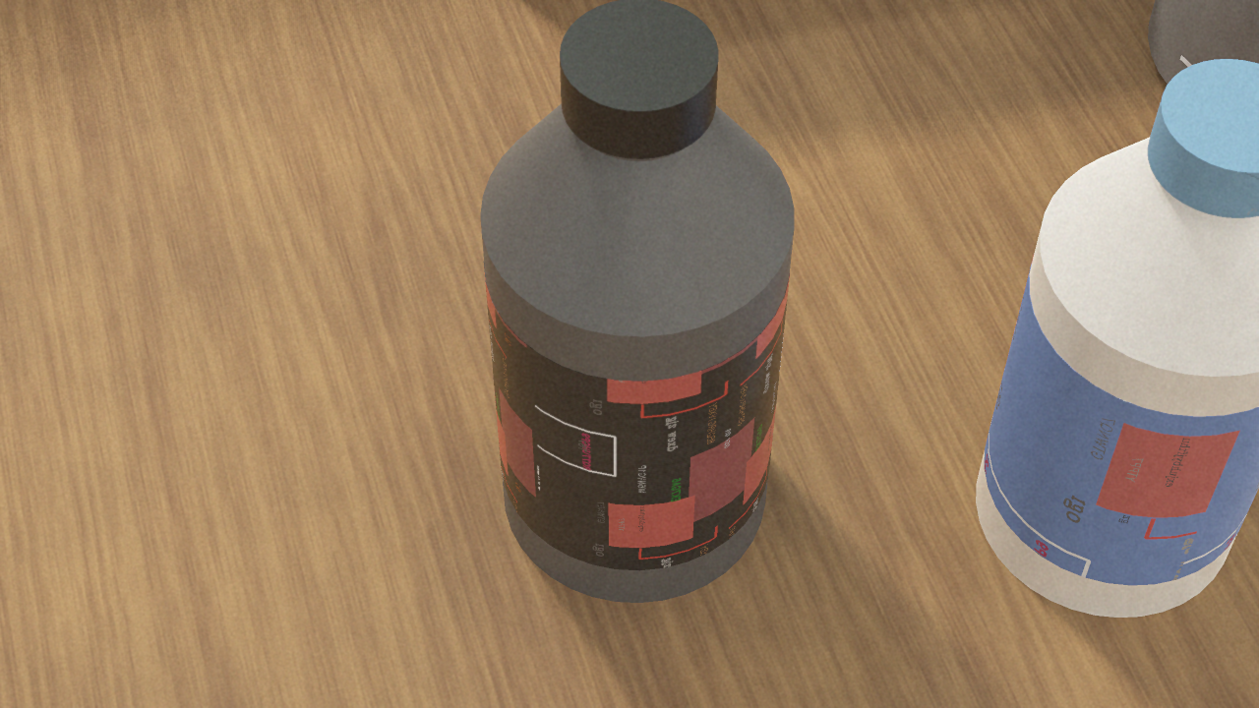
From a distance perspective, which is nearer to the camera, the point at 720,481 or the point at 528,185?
the point at 528,185

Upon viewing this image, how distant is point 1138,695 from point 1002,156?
6.63 inches

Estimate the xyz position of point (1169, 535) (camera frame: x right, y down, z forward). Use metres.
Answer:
(0.120, 0.040, 0.451)

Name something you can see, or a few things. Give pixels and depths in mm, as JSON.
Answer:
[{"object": "bottle", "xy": [1137, 365], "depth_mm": 407}]

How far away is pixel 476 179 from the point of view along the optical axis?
563mm

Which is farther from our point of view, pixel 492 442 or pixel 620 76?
pixel 492 442

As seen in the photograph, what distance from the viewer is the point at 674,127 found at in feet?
1.245

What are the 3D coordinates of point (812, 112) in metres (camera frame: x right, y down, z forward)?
(0.052, -0.069, 0.579)

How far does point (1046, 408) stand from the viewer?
1.439ft

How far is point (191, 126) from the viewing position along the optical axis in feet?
1.887

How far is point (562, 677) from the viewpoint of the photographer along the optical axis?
470 mm

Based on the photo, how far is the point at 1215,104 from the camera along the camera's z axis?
39.1cm

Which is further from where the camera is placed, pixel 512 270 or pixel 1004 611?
pixel 1004 611

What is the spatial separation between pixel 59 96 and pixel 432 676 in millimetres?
220

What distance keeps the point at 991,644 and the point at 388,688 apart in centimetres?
14.1

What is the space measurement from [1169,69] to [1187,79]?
0.187 m

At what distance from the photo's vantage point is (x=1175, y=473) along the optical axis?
1.415 ft

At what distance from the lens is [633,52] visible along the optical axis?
0.383 meters
